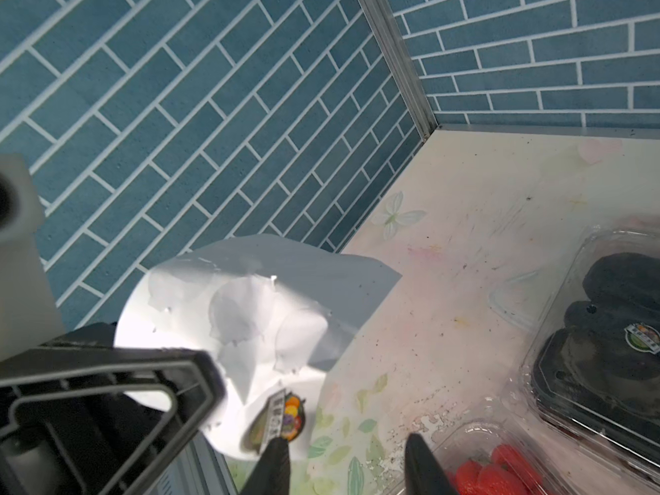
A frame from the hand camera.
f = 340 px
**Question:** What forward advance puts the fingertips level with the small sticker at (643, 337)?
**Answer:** 15.4 centimeters

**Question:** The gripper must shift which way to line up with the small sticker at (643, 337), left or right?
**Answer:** Right

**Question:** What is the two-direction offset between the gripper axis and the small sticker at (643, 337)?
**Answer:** Right 24.4 centimeters / down 8.7 centimeters

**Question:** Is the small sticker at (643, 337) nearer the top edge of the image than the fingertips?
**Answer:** Yes

